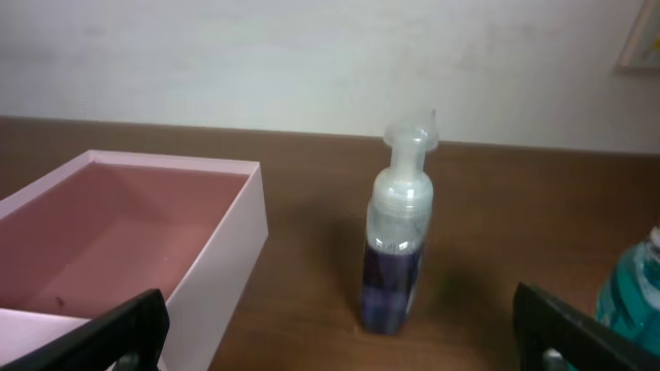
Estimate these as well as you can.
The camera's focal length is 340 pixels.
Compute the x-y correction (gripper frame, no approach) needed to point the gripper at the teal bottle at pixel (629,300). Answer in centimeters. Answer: right by 14.1 centimeters, down by 4.2 centimeters
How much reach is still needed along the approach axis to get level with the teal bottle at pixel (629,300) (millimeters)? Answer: approximately 48 millimeters
